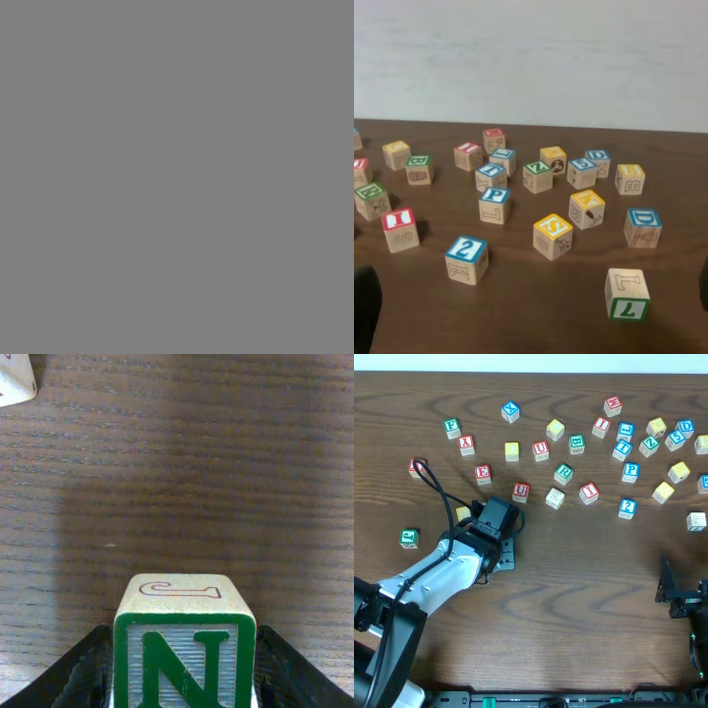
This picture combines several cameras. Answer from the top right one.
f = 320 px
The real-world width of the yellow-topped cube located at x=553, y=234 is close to 4.3 centimeters.
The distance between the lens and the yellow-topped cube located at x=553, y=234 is 30.6 centimeters.
